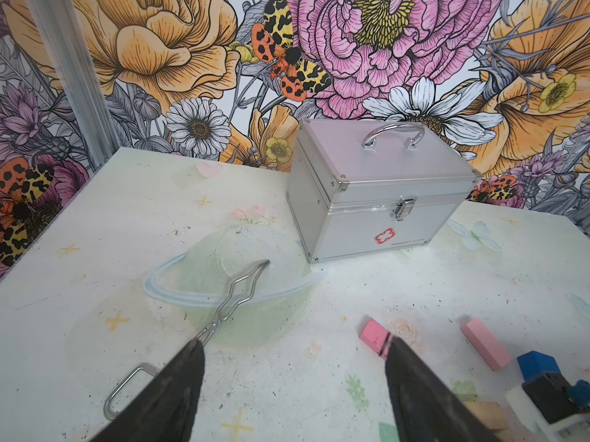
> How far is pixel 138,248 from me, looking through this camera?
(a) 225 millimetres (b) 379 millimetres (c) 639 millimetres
b
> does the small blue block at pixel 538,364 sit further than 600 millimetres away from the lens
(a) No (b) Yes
a
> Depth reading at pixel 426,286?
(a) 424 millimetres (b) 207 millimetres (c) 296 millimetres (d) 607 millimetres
a
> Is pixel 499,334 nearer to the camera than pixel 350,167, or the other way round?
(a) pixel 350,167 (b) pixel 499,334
a
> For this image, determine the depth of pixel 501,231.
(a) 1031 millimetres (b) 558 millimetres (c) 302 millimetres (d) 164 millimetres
b
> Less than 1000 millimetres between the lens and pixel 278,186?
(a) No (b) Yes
b
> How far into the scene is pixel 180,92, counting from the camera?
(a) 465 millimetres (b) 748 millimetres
a
